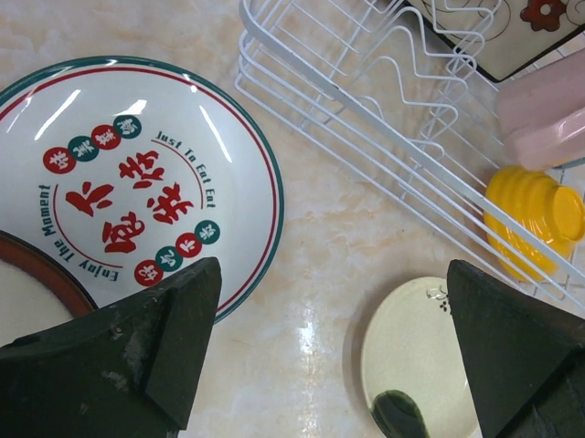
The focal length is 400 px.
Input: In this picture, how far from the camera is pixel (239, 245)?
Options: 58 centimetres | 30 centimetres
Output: 30 centimetres
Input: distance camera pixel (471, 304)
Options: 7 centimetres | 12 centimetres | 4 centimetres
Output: 12 centimetres
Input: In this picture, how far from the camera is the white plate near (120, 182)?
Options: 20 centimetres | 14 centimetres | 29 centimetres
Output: 29 centimetres
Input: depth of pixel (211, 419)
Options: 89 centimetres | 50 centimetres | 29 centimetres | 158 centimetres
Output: 29 centimetres
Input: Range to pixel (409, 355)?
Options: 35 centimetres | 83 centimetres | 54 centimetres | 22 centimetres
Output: 35 centimetres
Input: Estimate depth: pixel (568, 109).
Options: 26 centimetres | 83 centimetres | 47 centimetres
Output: 26 centimetres
